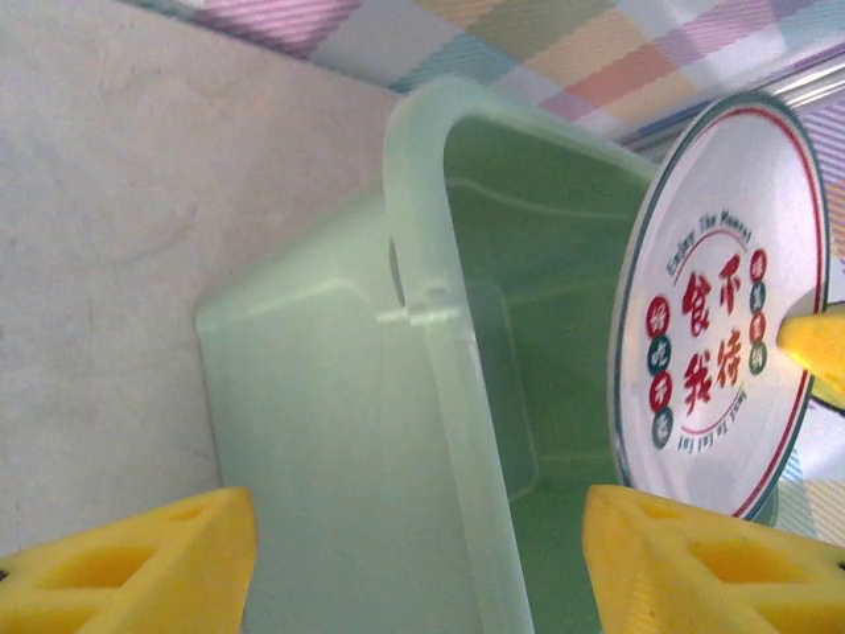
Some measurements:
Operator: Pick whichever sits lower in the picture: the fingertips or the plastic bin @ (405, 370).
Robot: the fingertips
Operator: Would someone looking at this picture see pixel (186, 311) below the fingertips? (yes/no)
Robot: no
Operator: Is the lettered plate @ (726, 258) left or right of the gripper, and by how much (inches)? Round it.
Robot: 5 inches to the right
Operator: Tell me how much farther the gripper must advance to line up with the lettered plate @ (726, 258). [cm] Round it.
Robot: 13 centimeters
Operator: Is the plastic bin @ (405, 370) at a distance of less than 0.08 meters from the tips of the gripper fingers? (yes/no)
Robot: yes
